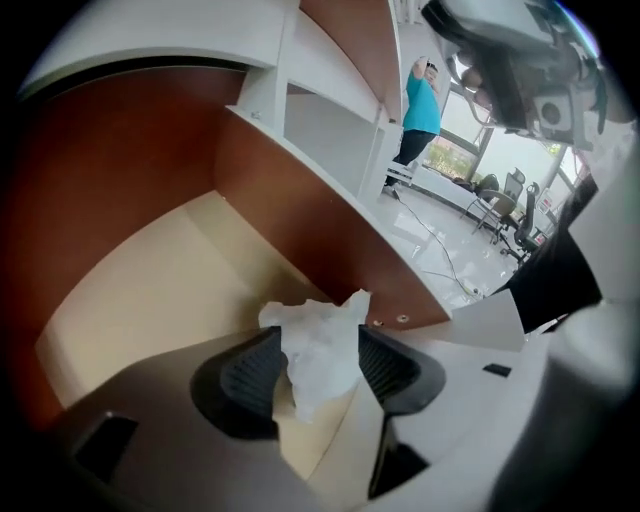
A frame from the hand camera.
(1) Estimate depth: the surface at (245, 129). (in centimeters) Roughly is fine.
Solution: 10
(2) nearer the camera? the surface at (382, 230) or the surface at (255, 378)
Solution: surface at (255, 378)
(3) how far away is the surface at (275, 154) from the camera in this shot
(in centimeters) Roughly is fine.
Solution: 10
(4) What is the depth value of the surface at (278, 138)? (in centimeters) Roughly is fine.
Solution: 10
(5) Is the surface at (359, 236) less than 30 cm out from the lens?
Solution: yep
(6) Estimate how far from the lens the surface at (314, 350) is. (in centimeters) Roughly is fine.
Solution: 10
